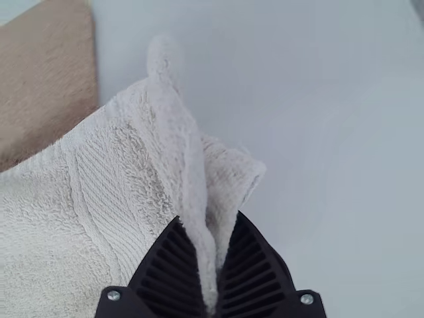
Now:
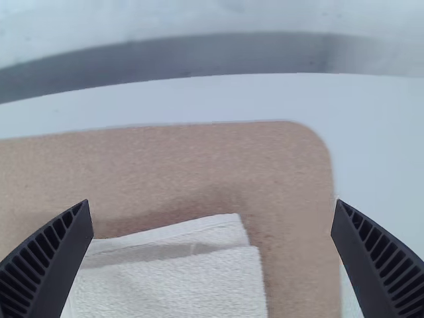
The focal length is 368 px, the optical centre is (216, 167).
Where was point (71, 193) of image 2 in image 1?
out of view
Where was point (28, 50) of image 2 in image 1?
out of view
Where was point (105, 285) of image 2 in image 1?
out of view
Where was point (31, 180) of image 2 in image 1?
out of view
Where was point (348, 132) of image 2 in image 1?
out of view
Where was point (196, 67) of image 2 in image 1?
out of view
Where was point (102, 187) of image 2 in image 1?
out of view
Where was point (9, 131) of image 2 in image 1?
out of view
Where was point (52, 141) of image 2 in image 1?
out of view
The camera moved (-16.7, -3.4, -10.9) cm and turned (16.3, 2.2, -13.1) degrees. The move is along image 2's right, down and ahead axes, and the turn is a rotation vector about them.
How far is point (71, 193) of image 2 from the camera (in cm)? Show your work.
Same point in image 1: out of view, so can't triangulate
Depth: about 30.5 cm
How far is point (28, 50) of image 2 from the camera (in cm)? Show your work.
Same point in image 1: out of view, so can't triangulate
Depth: about 63.7 cm
